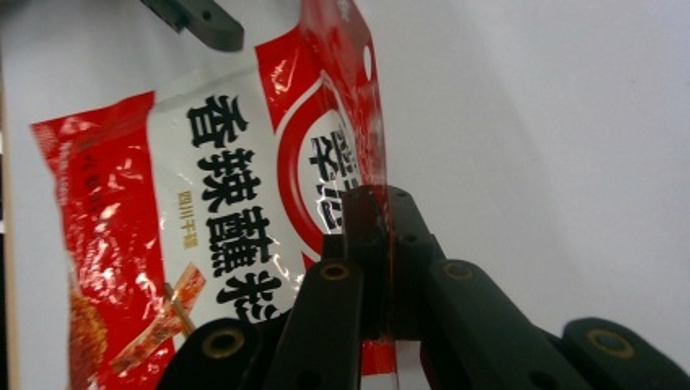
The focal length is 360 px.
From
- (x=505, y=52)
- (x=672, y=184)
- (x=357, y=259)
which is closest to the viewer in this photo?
(x=357, y=259)

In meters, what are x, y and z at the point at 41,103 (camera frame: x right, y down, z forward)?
(-0.178, -0.054, 0.206)

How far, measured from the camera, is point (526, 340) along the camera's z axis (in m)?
0.053

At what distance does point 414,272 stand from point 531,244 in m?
0.078

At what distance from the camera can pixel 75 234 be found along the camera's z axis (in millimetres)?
160

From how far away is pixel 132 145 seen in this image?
0.168 m

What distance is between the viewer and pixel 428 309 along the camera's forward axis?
69 mm

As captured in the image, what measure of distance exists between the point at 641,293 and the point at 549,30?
0.364 ft

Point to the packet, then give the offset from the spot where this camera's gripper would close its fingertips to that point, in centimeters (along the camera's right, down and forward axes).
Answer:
[244,220], offset (-5.2, 0.5, 4.0)

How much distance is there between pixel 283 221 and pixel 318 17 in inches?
3.61

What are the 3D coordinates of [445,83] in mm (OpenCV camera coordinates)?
(45, -49, 156)

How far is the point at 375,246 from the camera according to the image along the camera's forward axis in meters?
0.081

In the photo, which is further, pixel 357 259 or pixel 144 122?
pixel 144 122

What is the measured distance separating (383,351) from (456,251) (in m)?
0.050

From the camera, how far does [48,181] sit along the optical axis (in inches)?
7.59

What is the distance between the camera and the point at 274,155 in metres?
0.159

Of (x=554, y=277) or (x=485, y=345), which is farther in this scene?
(x=554, y=277)

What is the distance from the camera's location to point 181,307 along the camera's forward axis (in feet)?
0.472
